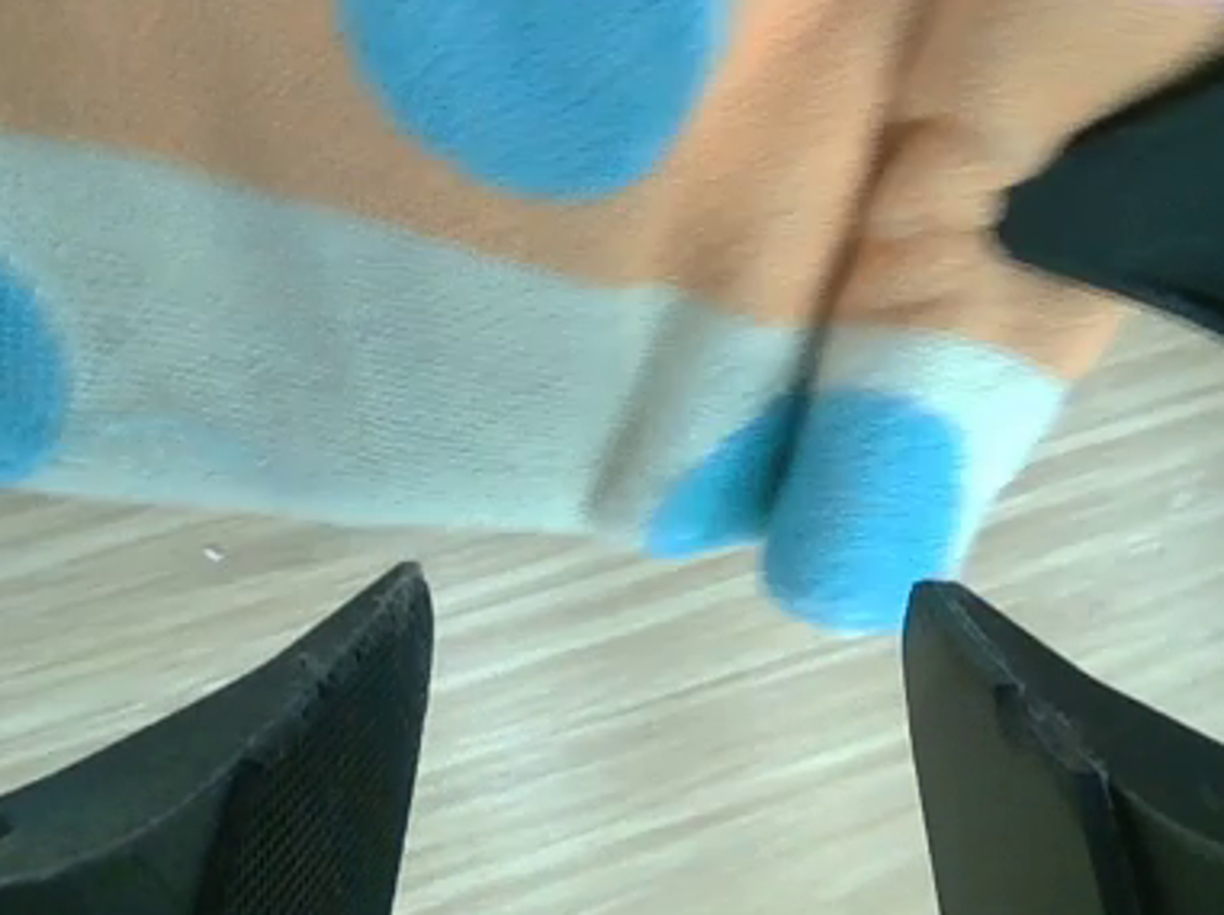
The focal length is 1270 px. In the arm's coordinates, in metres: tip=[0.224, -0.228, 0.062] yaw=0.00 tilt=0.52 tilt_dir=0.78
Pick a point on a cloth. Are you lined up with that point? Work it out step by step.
Cloth: at (342, 97)
Going straight down, the gripper lands at: (567, 435)
Error right in the picture: about -0.025 m
Error up in the picture: about 0.050 m
Picture right, in the arm's axes = (cos(yaw), sin(yaw)) = (cos(0.00), sin(0.00)) = (1.000, 0.000)
Picture up, in the arm's axes = (-sin(yaw), cos(yaw)) = (0.000, 1.000)
Move = error right * picture right + error up * picture up = -0.025 * (1.000, 0.000) + 0.050 * (0.000, 1.000) = (-0.025, 0.050) m
Target = tip + move = (0.224, -0.228) + (-0.025, 0.050) = (0.199, -0.178) m
Length of the move = sqrt((-0.025)^2 + 0.050^2) = 0.056 m
Lined up (within 0.02 m)? 0.056 >= 0.02, so no
